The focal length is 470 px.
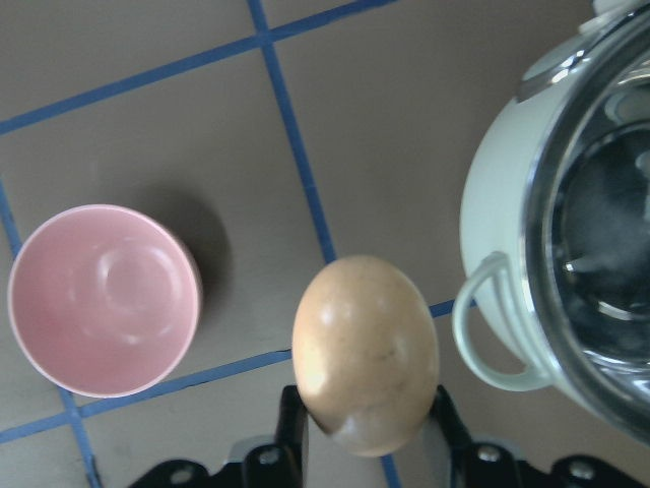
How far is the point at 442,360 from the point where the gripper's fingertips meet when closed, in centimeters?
22.5

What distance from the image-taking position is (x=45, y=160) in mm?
371

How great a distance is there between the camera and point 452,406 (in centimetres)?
14.0

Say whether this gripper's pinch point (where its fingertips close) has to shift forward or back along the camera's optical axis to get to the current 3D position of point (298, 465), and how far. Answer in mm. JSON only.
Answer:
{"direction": "back", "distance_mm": 40}

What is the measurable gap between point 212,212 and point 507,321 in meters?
0.23

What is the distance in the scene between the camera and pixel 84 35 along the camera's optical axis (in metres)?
0.36

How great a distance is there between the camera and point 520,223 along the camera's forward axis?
23.3cm

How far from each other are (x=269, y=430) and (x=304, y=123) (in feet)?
0.81

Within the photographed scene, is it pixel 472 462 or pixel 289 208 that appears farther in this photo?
pixel 289 208

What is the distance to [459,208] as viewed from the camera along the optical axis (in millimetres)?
357

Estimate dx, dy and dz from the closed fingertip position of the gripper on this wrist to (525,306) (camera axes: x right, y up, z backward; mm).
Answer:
(86, 27, -74)

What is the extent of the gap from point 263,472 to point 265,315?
268mm

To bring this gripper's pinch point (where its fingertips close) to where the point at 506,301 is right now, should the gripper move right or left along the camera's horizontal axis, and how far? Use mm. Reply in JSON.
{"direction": "right", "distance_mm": 84}

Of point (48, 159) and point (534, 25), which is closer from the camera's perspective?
point (534, 25)

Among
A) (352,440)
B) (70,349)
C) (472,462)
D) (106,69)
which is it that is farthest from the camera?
(106,69)

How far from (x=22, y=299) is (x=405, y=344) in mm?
305

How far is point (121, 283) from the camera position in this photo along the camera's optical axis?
0.36m

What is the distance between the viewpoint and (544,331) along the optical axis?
22.9 cm

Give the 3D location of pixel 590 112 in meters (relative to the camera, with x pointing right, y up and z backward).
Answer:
(0.126, 0.063, -0.226)

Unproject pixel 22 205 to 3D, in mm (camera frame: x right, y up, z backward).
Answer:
(-246, 30, -376)

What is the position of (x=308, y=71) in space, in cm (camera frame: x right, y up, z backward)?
(-1.6, 12.9, -35.4)

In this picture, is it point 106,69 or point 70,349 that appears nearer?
point 70,349

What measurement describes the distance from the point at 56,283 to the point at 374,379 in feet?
0.96

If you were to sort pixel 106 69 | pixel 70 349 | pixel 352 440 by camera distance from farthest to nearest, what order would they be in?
pixel 106 69
pixel 70 349
pixel 352 440

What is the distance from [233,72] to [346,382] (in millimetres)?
294

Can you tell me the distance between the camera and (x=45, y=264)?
328 millimetres

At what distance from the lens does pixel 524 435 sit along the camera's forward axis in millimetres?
371
